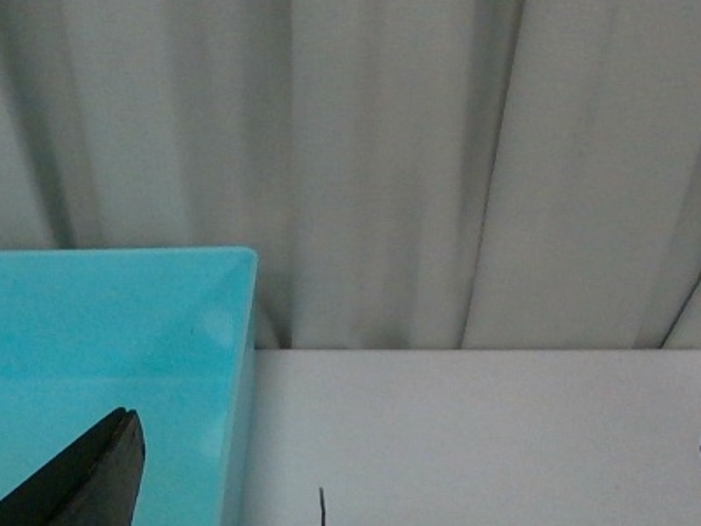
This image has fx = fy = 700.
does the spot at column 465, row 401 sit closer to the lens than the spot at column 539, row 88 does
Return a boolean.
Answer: False
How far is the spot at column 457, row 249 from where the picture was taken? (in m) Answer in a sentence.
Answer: The spot at column 457, row 249 sits about 0.480 m away.
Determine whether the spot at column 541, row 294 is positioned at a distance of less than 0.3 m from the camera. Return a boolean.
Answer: False
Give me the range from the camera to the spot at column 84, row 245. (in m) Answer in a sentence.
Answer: It's about 0.480 m away.
